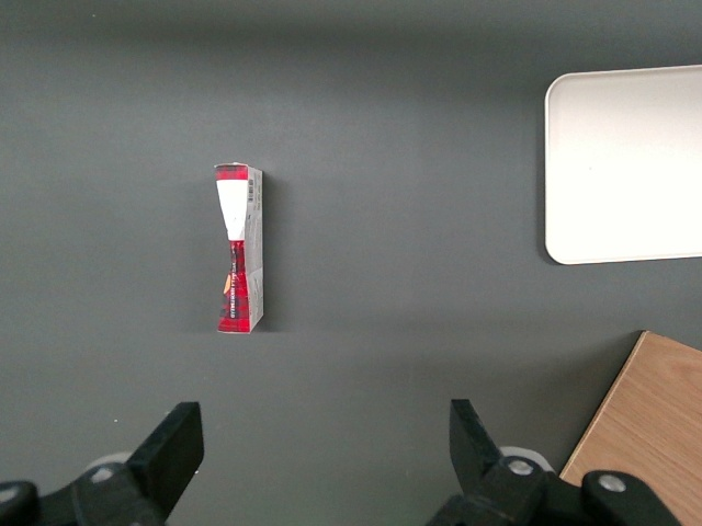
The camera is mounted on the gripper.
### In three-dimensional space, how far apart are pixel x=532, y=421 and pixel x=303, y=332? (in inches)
15.0 in

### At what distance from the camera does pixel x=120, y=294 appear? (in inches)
24.9 in

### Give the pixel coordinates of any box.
x=239, y=249

